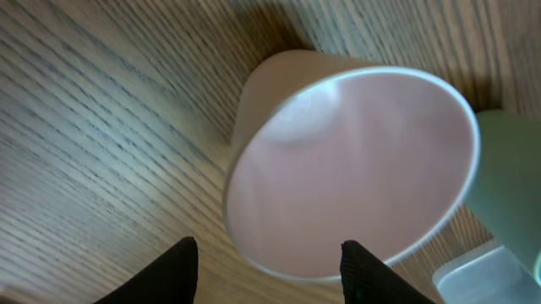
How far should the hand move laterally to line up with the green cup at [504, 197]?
114 millimetres right
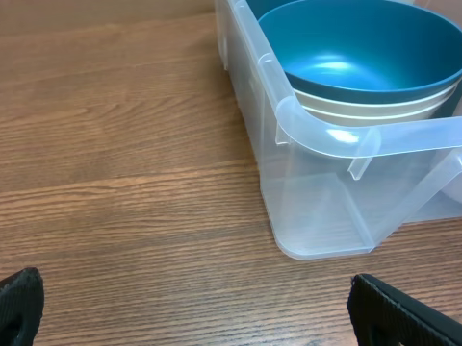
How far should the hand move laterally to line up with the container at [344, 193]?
81 millimetres right
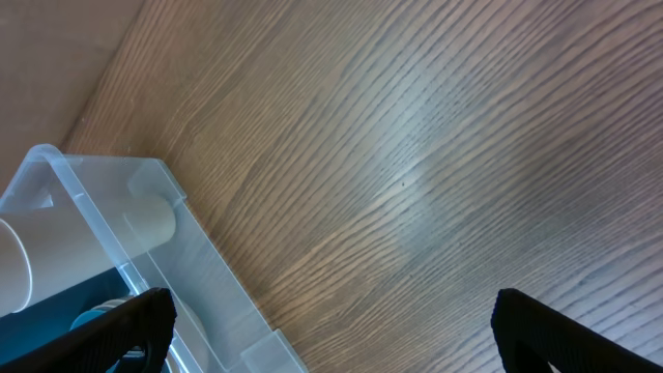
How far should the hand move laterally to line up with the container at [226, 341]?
138 millimetres left
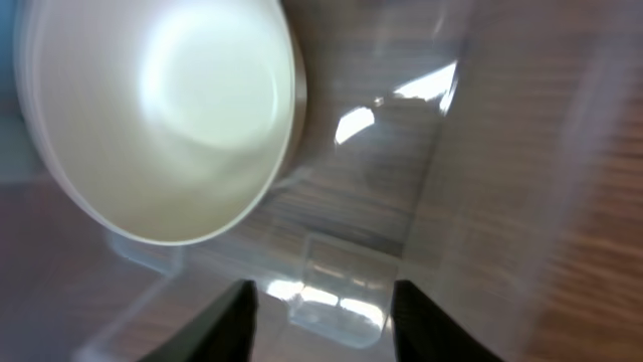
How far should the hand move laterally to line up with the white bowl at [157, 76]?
120 millimetres left
